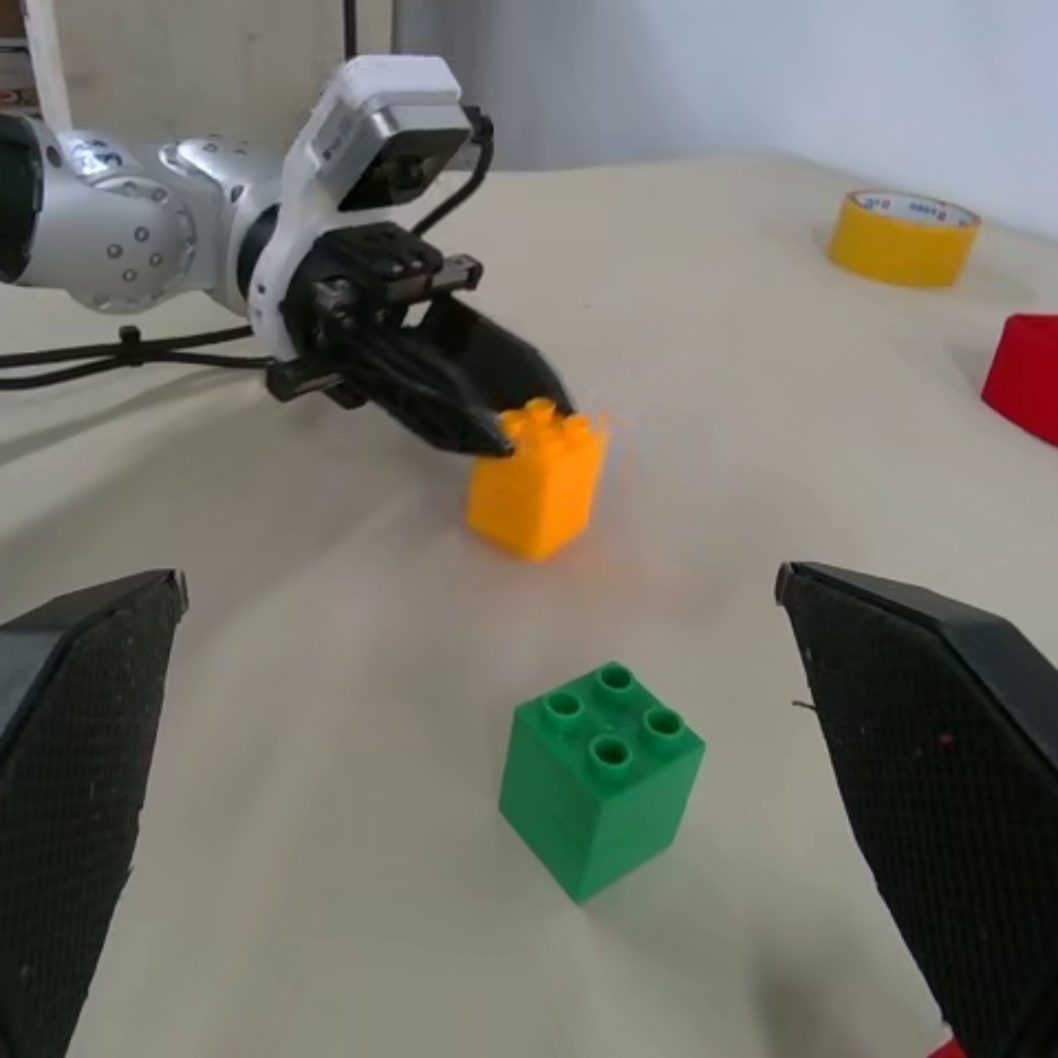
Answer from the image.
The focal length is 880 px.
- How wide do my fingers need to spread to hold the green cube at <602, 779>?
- 1.9 in.
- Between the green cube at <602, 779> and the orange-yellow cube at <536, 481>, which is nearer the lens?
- The green cube.
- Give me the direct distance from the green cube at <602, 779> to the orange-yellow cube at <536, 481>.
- 4.8 in.
